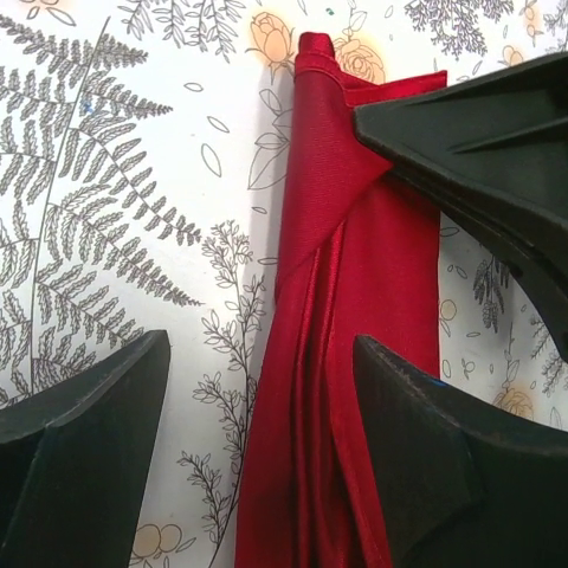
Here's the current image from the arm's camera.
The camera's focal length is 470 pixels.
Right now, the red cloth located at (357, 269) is 5.3 centimeters from the gripper tips.
